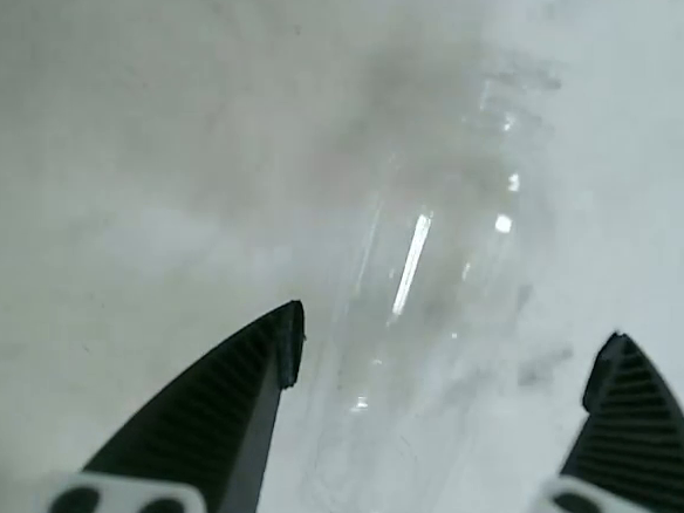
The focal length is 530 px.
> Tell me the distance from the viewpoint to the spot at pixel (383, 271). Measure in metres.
0.151
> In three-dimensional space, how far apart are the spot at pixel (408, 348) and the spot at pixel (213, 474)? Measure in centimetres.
8.8
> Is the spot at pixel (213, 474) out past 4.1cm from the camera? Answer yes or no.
yes
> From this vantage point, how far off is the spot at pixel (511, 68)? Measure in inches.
5.2
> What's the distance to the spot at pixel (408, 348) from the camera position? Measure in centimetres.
16.1
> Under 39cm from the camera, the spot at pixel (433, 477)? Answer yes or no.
yes
